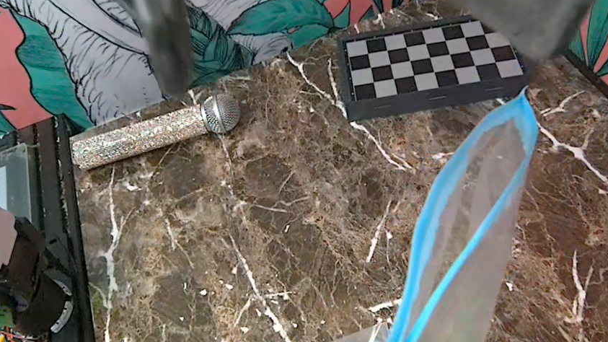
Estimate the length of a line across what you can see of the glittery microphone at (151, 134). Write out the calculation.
Actual span ≈ 23.7 cm
Edge pixels: (73, 158), (238, 108)
Span in pixels = √((238 - 73)² + (158 - 108)²) = 172 px
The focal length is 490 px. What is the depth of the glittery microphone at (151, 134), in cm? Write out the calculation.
Depth = focal length · actual span / span in pixels = 490 · 23.7 / 172 = 67.5 cm
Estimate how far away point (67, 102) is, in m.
0.745
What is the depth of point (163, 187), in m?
0.655
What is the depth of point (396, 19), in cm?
77.4
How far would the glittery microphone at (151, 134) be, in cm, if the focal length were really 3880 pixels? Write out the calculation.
Depth = focal length · actual span / span in pixels = 3880 · 23.7 / 172 = 534.6 cm
